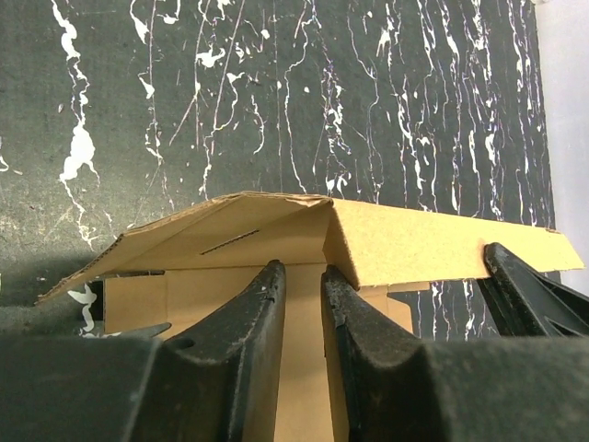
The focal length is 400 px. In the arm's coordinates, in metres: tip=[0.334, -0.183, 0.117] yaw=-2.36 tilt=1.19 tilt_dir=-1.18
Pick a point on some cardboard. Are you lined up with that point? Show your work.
Cardboard: pixel (394, 248)
Where the gripper would land, going straight down: (301, 272)
Error right in the image ≈ 0.016 m
Error up in the image ≈ 0.008 m
Image right, in the arm's axes = (cos(yaw), sin(yaw)) = (cos(-2.36), sin(-2.36)) = (-0.710, -0.704)
Image up, in the arm's axes = (-sin(yaw), cos(yaw)) = (0.704, -0.710)
Move = error right * image right + error up * image up = 0.016 * (-0.710, -0.704) + 0.008 * (0.704, -0.710) = (-0.006, -0.017) m
Goal = tip + move = (0.334, -0.183) + (-0.006, -0.017) = (0.328, -0.200) m
Length of the move = sqrt((-0.006)^2 + (-0.017)^2) = 0.018 m
Lined up (within 0.02 m)? 0.018 < 0.02, so yes
